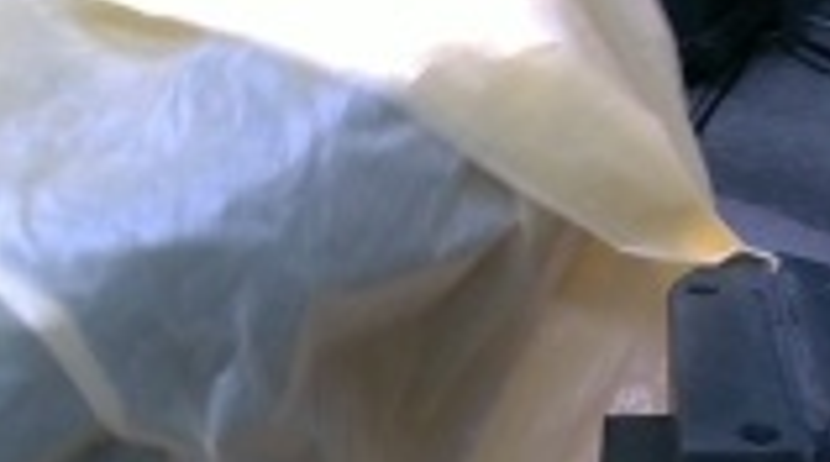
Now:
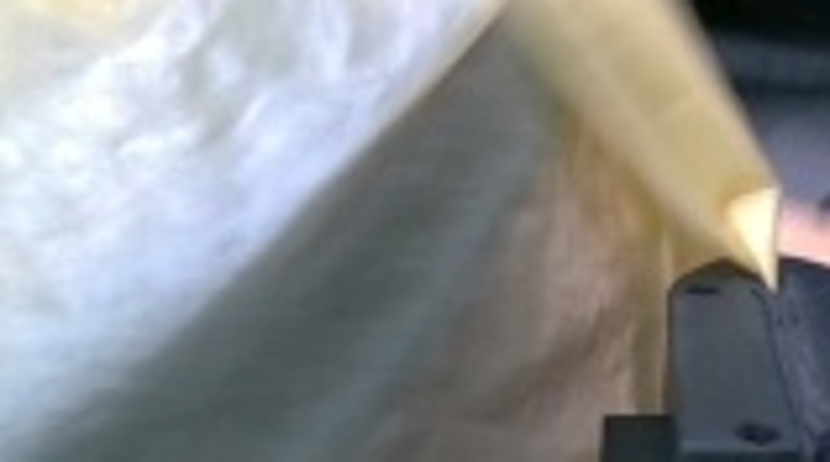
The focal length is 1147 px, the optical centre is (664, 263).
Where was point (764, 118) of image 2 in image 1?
hidden
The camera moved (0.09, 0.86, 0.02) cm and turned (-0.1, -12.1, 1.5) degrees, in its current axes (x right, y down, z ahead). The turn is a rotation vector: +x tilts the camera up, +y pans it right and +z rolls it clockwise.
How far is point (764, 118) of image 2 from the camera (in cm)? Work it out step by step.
In image 1: hidden, so can't triangulate
Depth ≈ 178.5 cm
